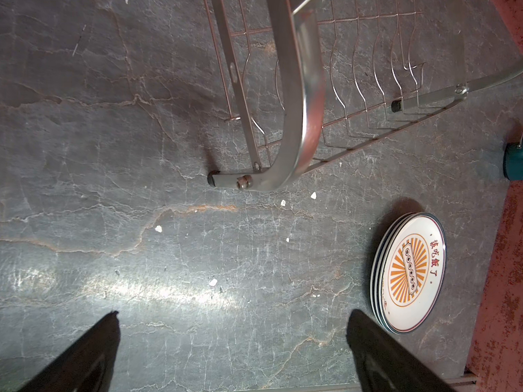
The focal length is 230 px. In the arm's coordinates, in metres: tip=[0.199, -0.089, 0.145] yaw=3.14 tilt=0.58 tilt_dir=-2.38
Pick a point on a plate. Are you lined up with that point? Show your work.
Plate: pixel (412, 266)
Where the gripper would land: (168, 239)
Offset right in the picture ~ 0.383 m
Offset up in the picture ~ -0.083 m
Picture right, in the arm's axes = (cos(yaw), sin(yaw)) = (cos(3.14), sin(3.14)) = (-1.000, 0.002)
Picture up, in the arm's axes = (-sin(yaw), cos(yaw)) = (-0.002, -1.000)
Move = offset right * picture right + offset up * picture up = 0.383 * (-1.000, 0.002) + (-0.083) * (-0.002, -1.000) = (-0.383, 0.084) m
New position = tip + move = (0.199, -0.089) + (-0.383, 0.084) = (-0.184, -0.005) m
Distance to move = sqrt((-0.383)**2 + 0.084**2) = 0.392 m
Lined up (within 0.02 m)? 0.392 >= 0.02, so no
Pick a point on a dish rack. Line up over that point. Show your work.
Dish rack: pixel (342, 109)
Where the gripper would land: (168, 239)
Offset right in the picture ~ 0.228 m
Offset up in the picture ~ 0.136 m
Picture right, in the arm's axes = (cos(yaw), sin(yaw)) = (cos(3.14), sin(3.14)) = (-1.000, 0.002)
Picture up, in the arm's axes = (-sin(yaw), cos(yaw)) = (-0.002, -1.000)
Move = offset right * picture right + offset up * picture up = 0.228 * (-1.000, 0.002) + 0.136 * (-0.002, -1.000) = (-0.228, -0.136) m
New position = tip + move = (0.199, -0.089) + (-0.228, -0.136) = (-0.029, -0.225) m
Distance to move = sqrt((-0.228)**2 + (-0.136)**2) = 0.265 m
Lined up to begin with (within 0.02 m)? 0.265 >= 0.02, so no
